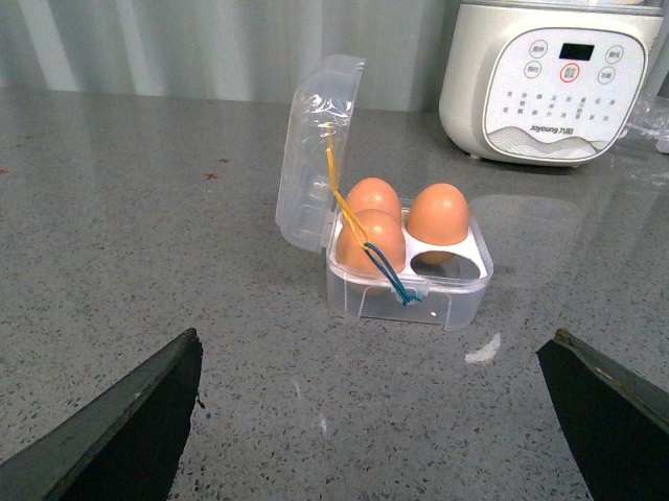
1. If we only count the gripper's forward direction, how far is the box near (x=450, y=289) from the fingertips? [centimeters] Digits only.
11.4
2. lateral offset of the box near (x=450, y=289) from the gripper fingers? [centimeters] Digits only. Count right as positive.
+5.6
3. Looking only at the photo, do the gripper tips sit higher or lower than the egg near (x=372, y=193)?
lower
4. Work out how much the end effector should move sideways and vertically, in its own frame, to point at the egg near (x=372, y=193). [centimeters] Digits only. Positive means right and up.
+1.6, -3.0
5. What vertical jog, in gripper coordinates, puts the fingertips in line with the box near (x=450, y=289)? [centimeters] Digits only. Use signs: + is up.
-6.2
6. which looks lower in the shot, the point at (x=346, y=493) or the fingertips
the point at (x=346, y=493)
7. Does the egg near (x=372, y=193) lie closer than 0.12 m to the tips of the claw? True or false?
false
